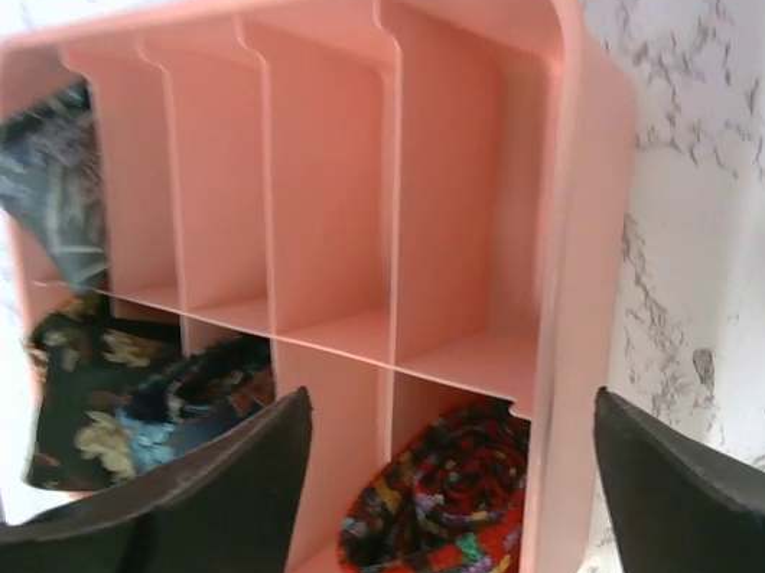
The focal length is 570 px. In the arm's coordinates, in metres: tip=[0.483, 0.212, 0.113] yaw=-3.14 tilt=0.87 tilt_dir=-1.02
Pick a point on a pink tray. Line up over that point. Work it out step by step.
Pink tray: pixel (370, 175)
Going straight down, the gripper lands at: (494, 386)
Offset right in the image ~ -0.089 m
Offset up in the image ~ 0.072 m
Image right, in the arm's axes = (cos(yaw), sin(yaw)) = (cos(-3.14), sin(-3.14)) = (-1.000, -0.002)
Image up, in the arm's axes = (-sin(yaw), cos(yaw)) = (0.002, -1.000)
Move = offset right * image right + offset up * image up = -0.089 * (-1.000, -0.002) + 0.072 * (0.002, -1.000) = (0.089, -0.072) m
Target = tip + move = (0.483, 0.212) + (0.089, -0.072) = (0.572, 0.140) m
Distance to move = sqrt(0.089**2 + (-0.072)**2) = 0.114 m
Lined up to begin with (within 0.02 m)? 0.114 >= 0.02, so no
